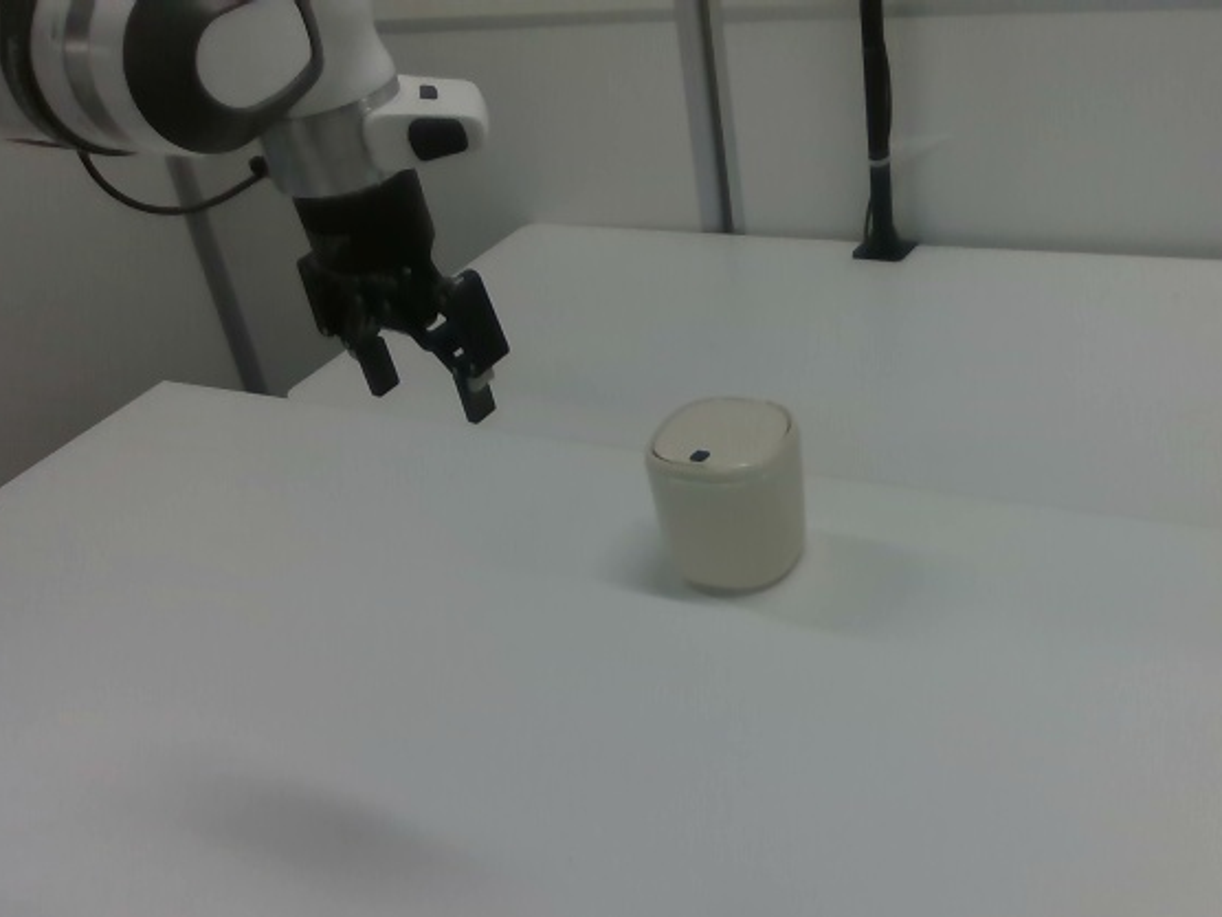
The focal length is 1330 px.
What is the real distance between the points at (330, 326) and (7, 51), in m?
0.265
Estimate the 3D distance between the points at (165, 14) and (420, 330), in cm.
24.6
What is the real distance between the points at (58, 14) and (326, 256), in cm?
19.4
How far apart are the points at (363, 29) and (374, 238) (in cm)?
11.6
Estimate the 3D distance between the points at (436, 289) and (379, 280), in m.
0.043
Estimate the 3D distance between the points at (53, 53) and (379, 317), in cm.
25.0
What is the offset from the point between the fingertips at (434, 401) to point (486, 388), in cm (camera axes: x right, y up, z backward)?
4.2, 0.4, 4.3
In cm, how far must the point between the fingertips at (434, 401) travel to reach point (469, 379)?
6.3
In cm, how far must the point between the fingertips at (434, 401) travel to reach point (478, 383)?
6.3
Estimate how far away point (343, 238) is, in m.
0.784
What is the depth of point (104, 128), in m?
0.667
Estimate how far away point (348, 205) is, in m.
0.777
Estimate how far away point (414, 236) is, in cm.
80.1
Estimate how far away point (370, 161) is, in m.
0.756
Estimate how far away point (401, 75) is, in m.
0.793
